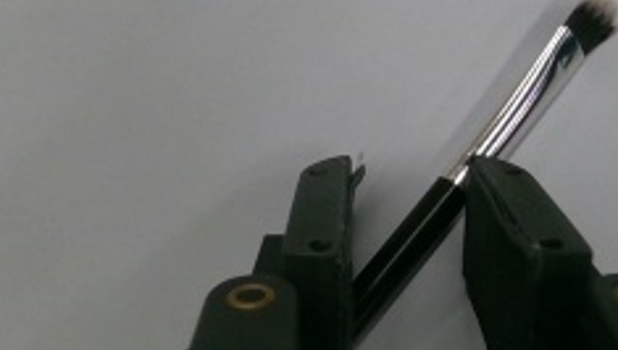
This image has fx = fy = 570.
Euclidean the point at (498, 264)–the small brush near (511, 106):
4.8 centimetres
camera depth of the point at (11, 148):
12.2 centimetres
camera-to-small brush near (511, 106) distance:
11.5 centimetres
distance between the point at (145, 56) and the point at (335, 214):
6.7 centimetres
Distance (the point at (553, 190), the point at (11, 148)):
11.1 centimetres
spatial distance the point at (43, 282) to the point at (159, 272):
2.3 centimetres
